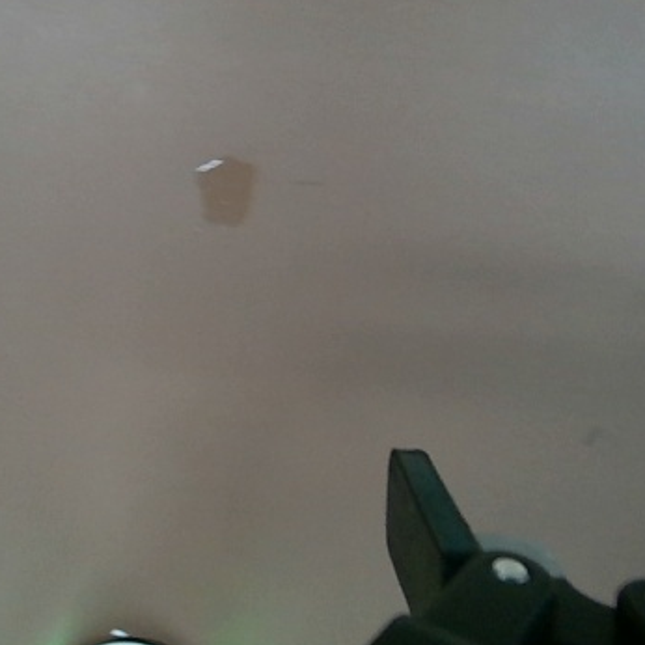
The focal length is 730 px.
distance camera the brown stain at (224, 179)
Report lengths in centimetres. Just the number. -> 61.8
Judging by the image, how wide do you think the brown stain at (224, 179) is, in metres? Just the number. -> 0.045
